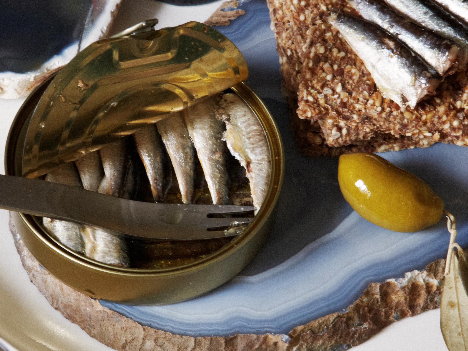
The open sardine tin lies at roughly 39.4 centimeters from the camera.
In camera coordinates, the rolled-back tin lid has a depth of 39.6 centimeters.
In this image, the depth of point column 338, row 74 is roughly 41.4 centimeters.
The estimated depth of point column 34, row 48 from the camera is 43.5 centimeters.
From point column 405, row 80 to the open sardine tin at pixel column 120, row 111 it is 8.9 centimeters.
The estimated distance from the rolled-back tin lid at pixel column 127, row 89 to point column 338, row 74 is 6.9 centimeters.
